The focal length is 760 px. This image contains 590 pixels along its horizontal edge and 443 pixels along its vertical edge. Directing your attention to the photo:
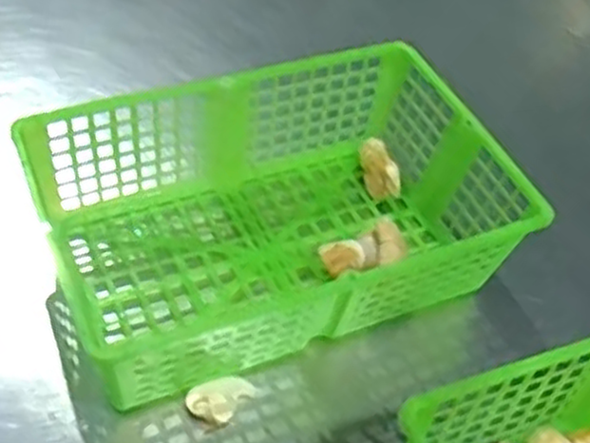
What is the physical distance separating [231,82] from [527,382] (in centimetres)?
32.1

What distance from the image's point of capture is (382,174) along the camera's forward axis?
67.8cm

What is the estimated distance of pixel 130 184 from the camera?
631 mm

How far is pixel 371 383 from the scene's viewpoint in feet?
1.858

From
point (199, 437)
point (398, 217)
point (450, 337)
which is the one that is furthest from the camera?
point (398, 217)

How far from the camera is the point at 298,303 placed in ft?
1.641

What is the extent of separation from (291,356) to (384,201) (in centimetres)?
18.2

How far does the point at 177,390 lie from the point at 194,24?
46.1 cm

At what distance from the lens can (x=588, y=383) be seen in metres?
0.527

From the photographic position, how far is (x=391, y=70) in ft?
2.275

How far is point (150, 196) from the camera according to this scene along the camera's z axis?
2.114 ft

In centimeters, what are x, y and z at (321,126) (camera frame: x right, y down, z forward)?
(2.4, -8.6, 69.3)

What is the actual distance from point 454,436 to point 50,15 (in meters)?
0.609

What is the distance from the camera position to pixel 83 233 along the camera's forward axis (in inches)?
24.03

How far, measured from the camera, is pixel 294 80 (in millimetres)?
644

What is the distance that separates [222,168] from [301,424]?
23.9 centimetres

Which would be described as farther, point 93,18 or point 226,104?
point 93,18

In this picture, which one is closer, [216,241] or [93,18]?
[216,241]

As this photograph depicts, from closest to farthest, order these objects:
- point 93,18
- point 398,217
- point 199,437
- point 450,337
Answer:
point 199,437
point 450,337
point 398,217
point 93,18

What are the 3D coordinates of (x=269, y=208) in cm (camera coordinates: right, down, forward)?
(-2.2, -1.1, 65.5)

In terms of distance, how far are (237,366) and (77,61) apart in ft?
1.336

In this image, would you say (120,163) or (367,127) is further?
(367,127)

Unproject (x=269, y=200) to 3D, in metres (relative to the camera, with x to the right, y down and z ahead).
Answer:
(-0.022, -0.019, 0.662)
